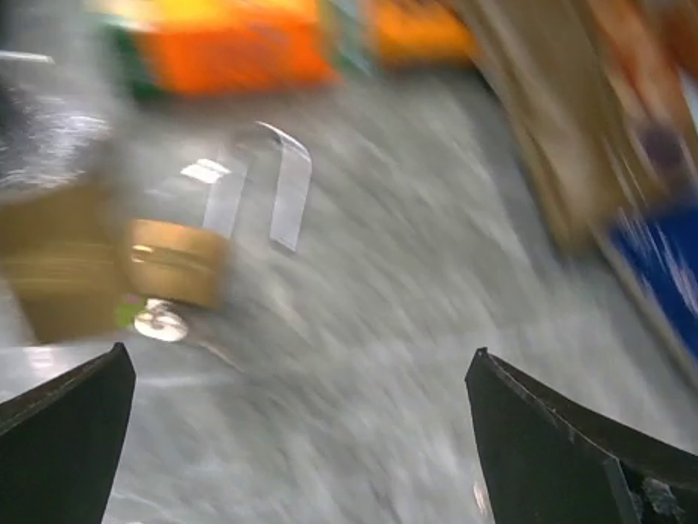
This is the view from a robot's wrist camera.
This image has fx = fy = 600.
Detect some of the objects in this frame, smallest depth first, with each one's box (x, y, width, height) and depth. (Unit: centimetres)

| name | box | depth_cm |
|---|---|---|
| small brown container | [127, 220, 102, 89] | 34.6 |
| white plastic strip | [203, 121, 109, 130] | 38.2 |

